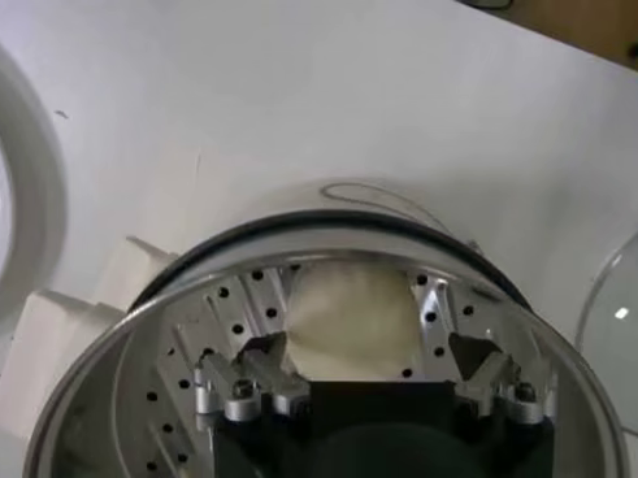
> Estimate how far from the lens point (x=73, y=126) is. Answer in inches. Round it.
Estimated at 14 in.
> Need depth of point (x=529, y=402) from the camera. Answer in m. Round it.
Looks like 0.14 m.
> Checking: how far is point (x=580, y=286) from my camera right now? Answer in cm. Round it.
The camera is 41 cm from point (x=580, y=286).
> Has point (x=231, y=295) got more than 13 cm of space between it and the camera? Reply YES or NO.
YES.
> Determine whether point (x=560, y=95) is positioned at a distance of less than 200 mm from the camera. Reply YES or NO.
NO.
